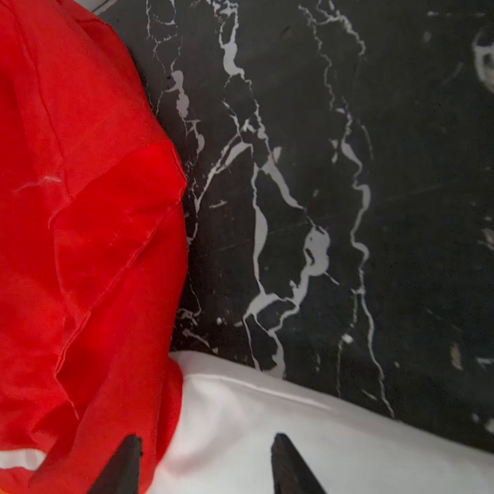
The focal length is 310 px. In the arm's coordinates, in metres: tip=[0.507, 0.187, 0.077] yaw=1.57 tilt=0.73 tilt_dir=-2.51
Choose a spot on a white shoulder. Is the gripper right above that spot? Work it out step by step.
White shoulder: at (256, 414)
Where the gripper would land: (260, 406)
Offset right in the image ~ -0.002 m
Offset up in the image ~ -0.004 m
Image right, in the arm's axes = (cos(yaw), sin(yaw)) = (cos(1.57), sin(1.57)) = (0.001, 1.000)
Image up, in the arm's axes = (-sin(yaw), cos(yaw)) = (-1.000, 0.001)
Move = offset right * image right + offset up * image up = -0.002 * (0.001, 1.000) + (-0.004) * (-1.000, 0.001) = (0.004, -0.002) m
Target = tip + move = (0.507, 0.187) + (0.004, -0.002) = (0.511, 0.185) m
Distance to move = sqrt(0.004**2 + (-0.002)**2) = 0.004 m
Lined up (within 0.02 m)? 0.004 < 0.02, so yes
